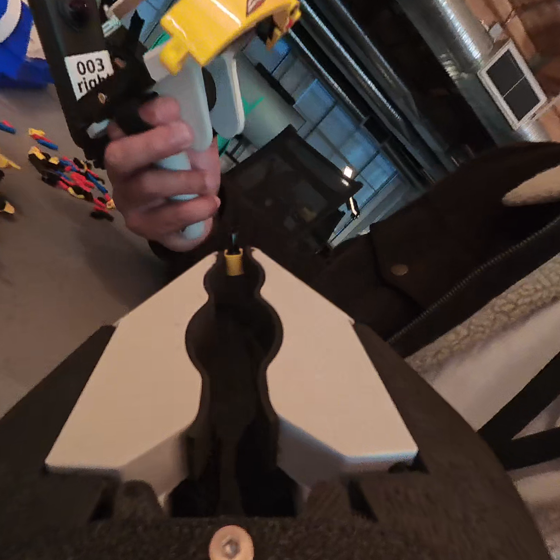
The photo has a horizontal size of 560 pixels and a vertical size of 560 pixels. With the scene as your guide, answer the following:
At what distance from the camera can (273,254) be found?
394 mm

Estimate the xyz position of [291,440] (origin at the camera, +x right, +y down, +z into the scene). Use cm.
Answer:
(0.1, 3.0, 6.9)

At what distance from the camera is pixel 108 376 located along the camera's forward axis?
0.251 ft

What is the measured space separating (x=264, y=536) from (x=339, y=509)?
13 mm

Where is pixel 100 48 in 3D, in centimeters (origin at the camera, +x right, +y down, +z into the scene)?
(-14.0, -17.7, 27.9)

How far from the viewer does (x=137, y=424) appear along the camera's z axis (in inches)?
2.64

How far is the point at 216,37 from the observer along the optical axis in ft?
0.494

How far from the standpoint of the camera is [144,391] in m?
0.074

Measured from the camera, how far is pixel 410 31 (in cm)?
480.9

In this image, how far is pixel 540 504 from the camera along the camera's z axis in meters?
0.219

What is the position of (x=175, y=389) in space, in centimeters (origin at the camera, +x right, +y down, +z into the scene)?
(-2.2, 2.3, 7.5)

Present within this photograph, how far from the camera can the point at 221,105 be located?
245 millimetres

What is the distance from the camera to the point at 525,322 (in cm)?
28.4
